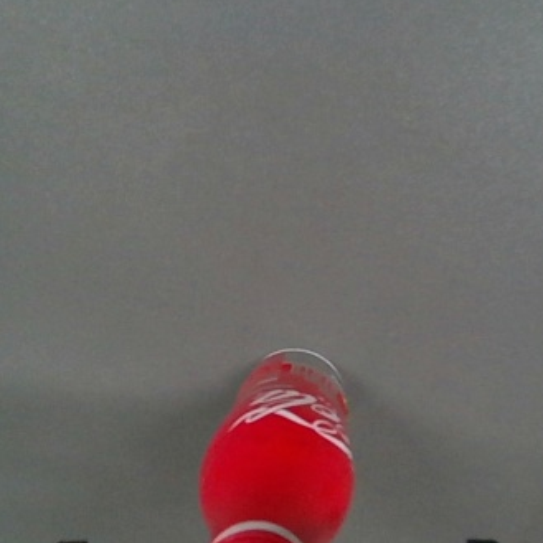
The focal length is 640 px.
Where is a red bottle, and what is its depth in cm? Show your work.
Pixel: (276, 469)
Edges: (201, 505), (344, 518)
Span in pixels = sqrt((344 - 201)^2 + (518 - 505)^2) = 144 px
True span: about 4.5 cm
Depth = focal length * true span / span in pixels = 640 * 4.5 / 144 = 20.0 cm
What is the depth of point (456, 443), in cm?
32.5
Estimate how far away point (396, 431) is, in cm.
32.4
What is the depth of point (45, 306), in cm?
31.3
